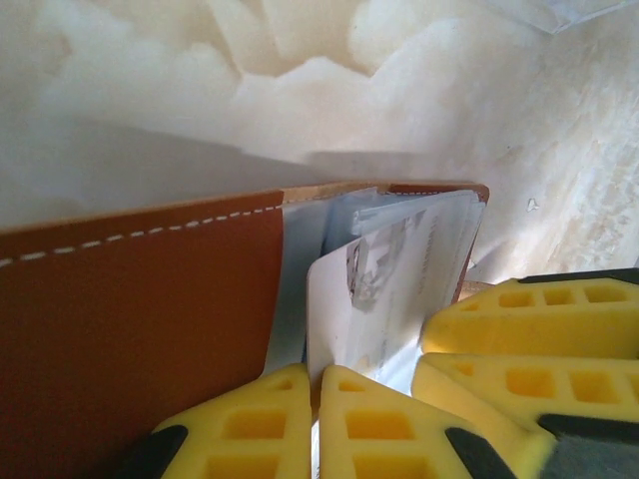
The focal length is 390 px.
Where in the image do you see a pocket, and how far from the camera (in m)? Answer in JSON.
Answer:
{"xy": [409, 269], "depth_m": 0.106}

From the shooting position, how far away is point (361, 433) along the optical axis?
72 mm

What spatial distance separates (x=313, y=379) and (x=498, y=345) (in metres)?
0.068

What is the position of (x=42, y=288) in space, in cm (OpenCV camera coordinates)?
(-3.3, 0.6, 4.8)

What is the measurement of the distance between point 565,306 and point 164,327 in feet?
0.358

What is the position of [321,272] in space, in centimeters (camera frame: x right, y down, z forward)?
(0.2, 0.6, 7.6)

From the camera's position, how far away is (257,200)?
2.75 inches

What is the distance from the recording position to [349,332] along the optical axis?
0.304 feet

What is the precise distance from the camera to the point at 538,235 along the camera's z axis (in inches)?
8.35

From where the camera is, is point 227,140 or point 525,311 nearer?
point 227,140

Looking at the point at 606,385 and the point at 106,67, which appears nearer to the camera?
the point at 106,67

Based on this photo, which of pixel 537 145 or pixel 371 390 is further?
pixel 537 145

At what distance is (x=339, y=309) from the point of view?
8.5cm

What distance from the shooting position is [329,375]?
0.083m

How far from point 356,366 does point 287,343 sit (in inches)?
0.79

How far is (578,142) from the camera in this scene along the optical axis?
0.199 metres

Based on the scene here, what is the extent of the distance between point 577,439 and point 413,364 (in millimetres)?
65

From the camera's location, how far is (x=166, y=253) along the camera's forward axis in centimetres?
5.8
